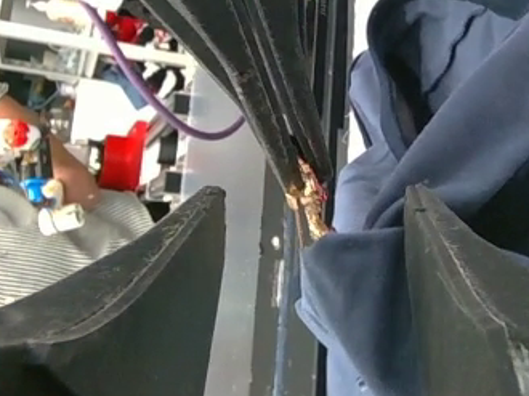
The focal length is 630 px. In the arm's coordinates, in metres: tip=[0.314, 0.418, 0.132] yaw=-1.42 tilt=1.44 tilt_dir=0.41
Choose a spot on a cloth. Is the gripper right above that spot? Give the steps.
Cloth: at (465, 143)
Going straight down, the gripper lands at: (317, 199)
Offset right in the picture ≈ 0.015 m
Offset up in the picture ≈ 0.015 m
Picture right, in the arm's axes = (cos(yaw), sin(yaw)) = (cos(-1.42), sin(-1.42)) = (0.150, -0.989)
Picture up, in the arm's axes = (-sin(yaw), cos(yaw)) = (0.989, 0.150)
Move = offset right * picture right + offset up * picture up = 0.015 * (0.150, -0.989) + 0.015 * (0.989, 0.150) = (0.017, -0.013) m
New position = tip + move = (0.314, 0.418) + (0.017, -0.013) = (0.331, 0.405) m
Length of the move = sqrt(0.017^2 + (-0.013)^2) = 0.021 m
Lined up (within 0.02 m)? 0.021 >= 0.02, so no
